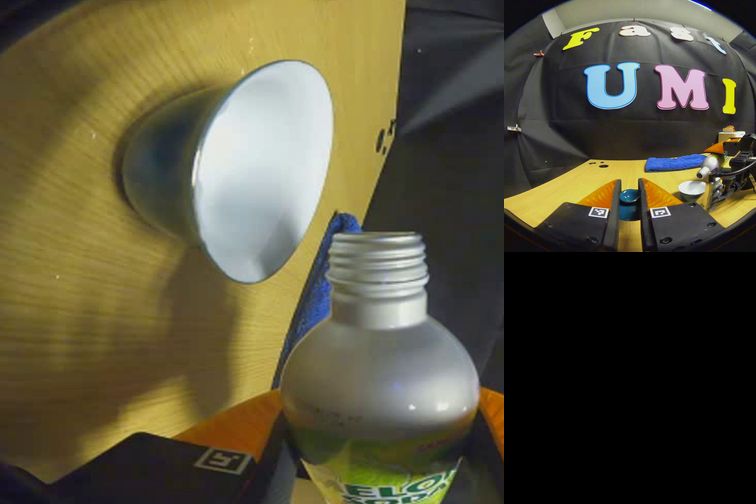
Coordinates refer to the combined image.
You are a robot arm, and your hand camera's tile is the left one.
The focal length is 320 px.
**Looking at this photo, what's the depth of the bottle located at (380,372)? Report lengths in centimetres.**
7.6 cm

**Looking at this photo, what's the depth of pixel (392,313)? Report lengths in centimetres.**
8.3 cm

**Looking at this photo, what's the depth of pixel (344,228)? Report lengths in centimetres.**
35.2 cm

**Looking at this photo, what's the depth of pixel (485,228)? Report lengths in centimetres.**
40.5 cm

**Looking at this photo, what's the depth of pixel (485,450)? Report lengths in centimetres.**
5.9 cm

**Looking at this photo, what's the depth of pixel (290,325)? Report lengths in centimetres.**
31.2 cm

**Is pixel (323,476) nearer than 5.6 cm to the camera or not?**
no

